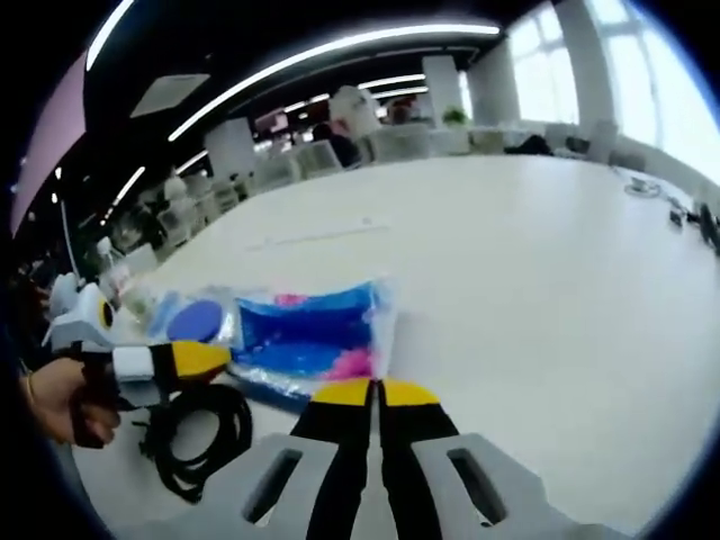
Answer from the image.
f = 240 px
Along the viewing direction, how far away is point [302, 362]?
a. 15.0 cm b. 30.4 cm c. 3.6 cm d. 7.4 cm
a.
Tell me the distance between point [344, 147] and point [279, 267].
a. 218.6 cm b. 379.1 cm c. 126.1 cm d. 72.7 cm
a.
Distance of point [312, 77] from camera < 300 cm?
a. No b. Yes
a.
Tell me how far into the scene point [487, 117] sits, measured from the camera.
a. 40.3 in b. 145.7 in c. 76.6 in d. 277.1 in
b.
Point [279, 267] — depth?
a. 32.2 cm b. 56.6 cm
a.
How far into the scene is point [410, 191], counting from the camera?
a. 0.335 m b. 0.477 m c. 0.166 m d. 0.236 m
b.
